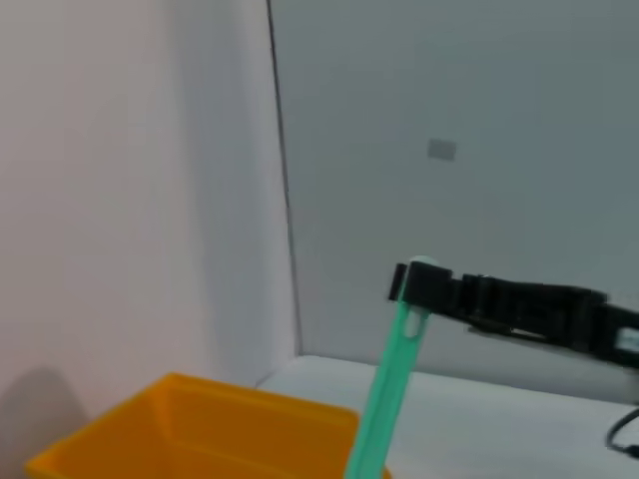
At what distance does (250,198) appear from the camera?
666 millimetres

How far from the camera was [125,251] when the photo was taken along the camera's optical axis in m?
0.538

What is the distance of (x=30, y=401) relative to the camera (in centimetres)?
47.5

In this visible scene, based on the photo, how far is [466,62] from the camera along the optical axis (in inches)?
24.21

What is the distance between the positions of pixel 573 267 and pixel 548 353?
101 mm

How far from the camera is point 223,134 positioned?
62.7 centimetres

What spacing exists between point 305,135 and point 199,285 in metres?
0.233

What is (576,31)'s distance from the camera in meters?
0.562

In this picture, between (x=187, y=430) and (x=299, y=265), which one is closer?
(x=187, y=430)

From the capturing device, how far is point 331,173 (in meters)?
0.725

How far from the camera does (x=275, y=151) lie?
69.3 centimetres

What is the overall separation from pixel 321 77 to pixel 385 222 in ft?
0.596

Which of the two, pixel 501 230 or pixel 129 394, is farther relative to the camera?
pixel 501 230

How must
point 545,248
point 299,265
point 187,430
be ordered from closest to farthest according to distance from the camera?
point 187,430, point 545,248, point 299,265

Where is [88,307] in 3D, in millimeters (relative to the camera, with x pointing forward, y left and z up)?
(511, 187, -55)

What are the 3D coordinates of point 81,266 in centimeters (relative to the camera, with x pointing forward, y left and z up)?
(50.3, 19.0, -2.0)

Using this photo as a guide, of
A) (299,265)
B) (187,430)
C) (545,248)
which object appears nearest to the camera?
(187,430)

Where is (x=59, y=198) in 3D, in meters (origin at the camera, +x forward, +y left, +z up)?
(0.483, 0.199, 0.035)

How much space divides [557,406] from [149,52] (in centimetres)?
52.3

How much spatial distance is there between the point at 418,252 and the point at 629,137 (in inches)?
9.47

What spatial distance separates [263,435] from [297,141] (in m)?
0.375

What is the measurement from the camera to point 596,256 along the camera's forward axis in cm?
60.7

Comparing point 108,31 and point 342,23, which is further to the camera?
point 342,23
